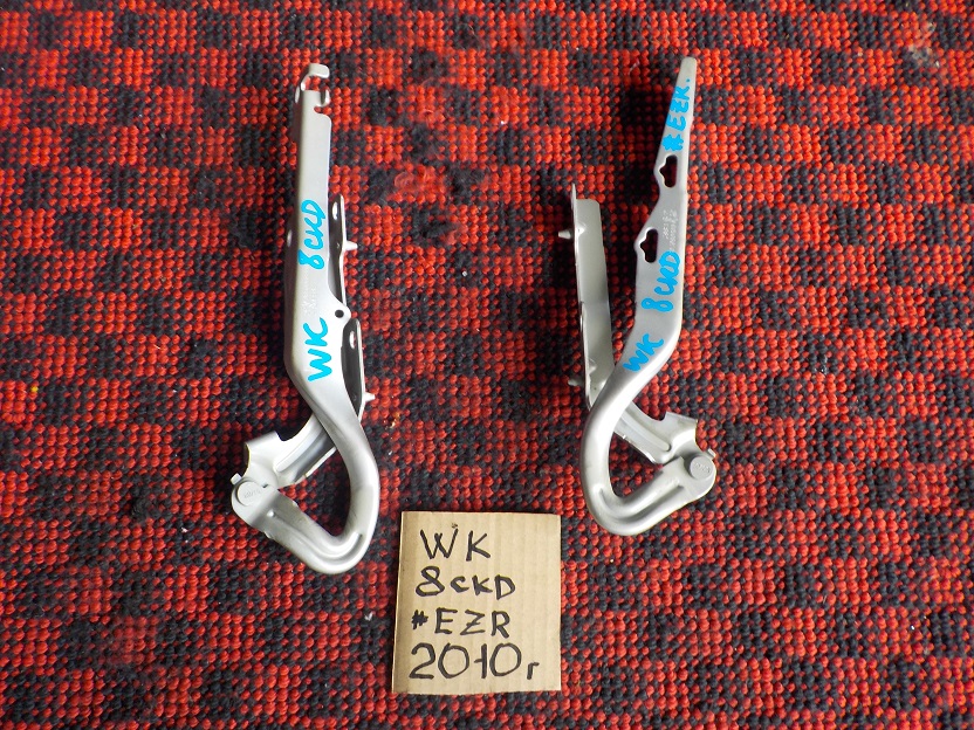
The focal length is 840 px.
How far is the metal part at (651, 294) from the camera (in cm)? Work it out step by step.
Endpoints: (681, 61), (703, 498)
Actual size ≈ 30.1 cm
Size in the image = sqrt((703 - 681)^2 + (498 - 61)^2) = 438 px
Depth = focal length * actual size / size in the image = 840 * 30.1 / 438 = 57.7 cm
